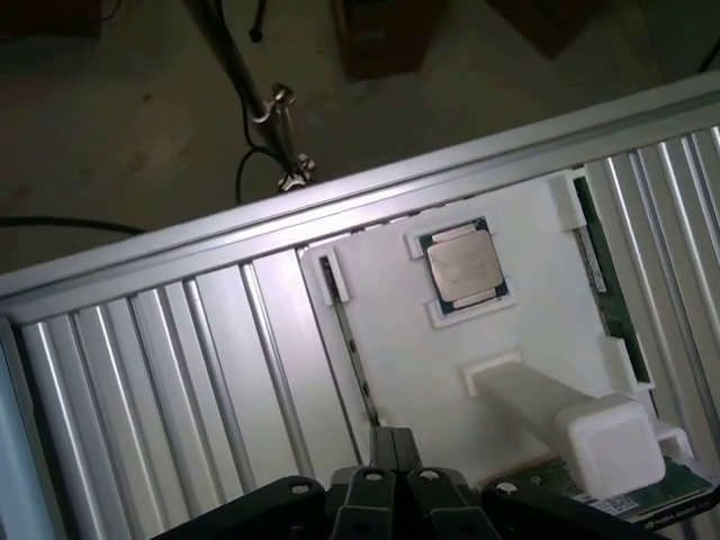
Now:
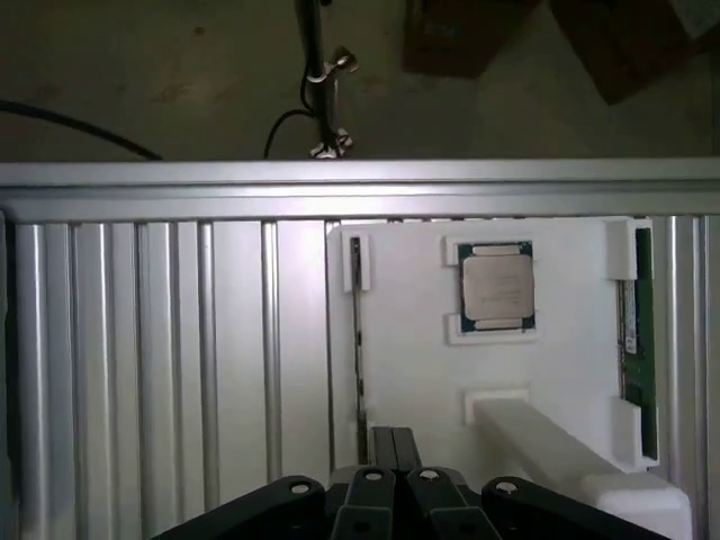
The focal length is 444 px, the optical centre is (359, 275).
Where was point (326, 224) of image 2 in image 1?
[297, 251]
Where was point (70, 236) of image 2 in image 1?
[72, 325]
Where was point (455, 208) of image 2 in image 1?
[408, 205]
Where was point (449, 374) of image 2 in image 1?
[443, 356]
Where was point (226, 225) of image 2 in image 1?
[208, 276]
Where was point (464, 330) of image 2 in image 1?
[445, 312]
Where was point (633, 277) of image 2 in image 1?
[584, 223]
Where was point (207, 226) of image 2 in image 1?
[192, 282]
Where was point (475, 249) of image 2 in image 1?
[434, 237]
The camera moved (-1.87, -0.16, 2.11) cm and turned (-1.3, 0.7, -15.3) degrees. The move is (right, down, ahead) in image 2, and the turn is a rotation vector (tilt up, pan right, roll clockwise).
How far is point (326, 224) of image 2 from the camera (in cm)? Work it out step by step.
In image 1: (297, 251)
Lens distortion: small
Without the rotation = (297, 251) rotated by (1.3, -0.7, 15.3) degrees = (301, 225)
Disparity in x = 301 - 326 = -25 px
Pixels from centre = 301 - 359 = -58 px
Depth = (focal length * move right - pixels from centre * move ahead) / disparity = (444 * (-1.87) - (-58) * 2.11) / (-25) = (-830.28 - (-122.38)) / (-25) = -707.9 / (-25) = 28.3 cm
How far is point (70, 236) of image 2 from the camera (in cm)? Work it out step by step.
In image 1: (72, 325)
Lens distortion: small
Without the rotation = (72, 325) rotated by (1.3, -0.7, 15.3) degrees = (63, 237)
Disparity in x = 63 - 70 = -7 px, too small to triangulate
Estimated depth ≈ 27.2 cm
